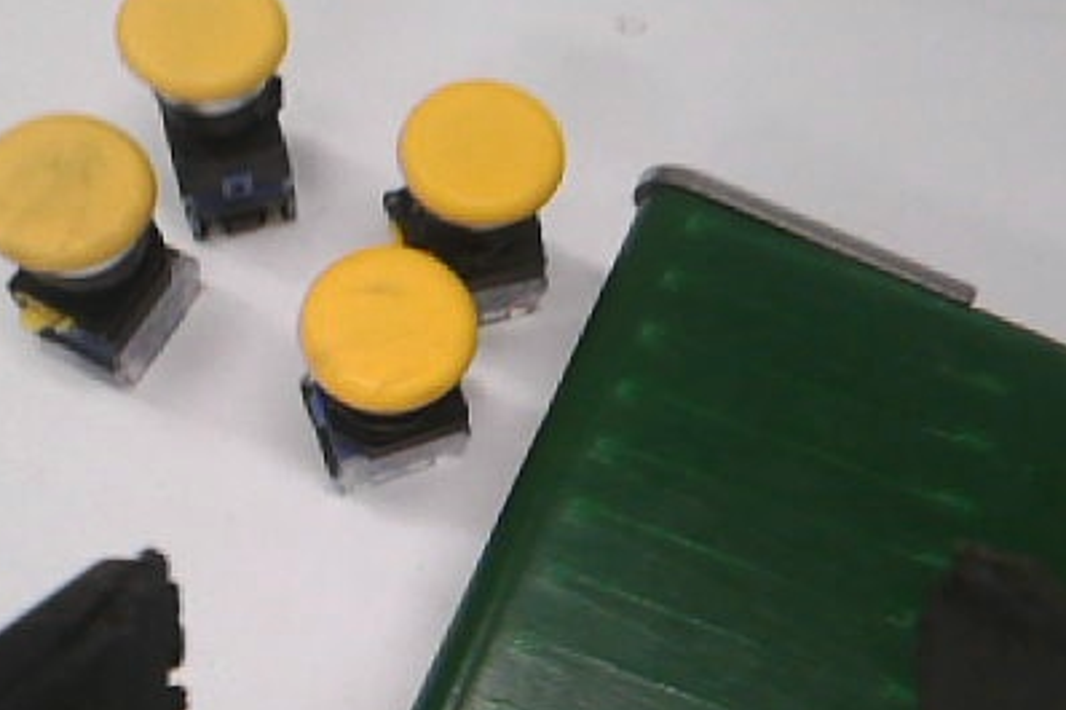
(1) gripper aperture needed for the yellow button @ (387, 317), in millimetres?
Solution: approx. 37 millimetres
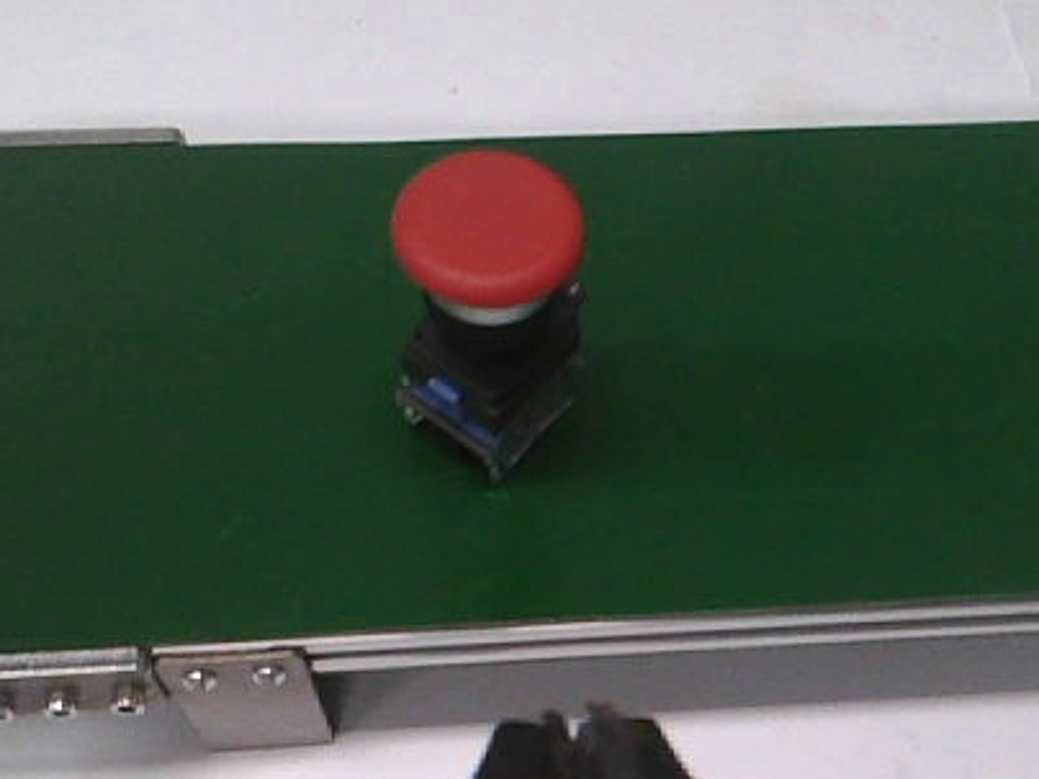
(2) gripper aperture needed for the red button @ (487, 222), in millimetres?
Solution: approx. 38 millimetres
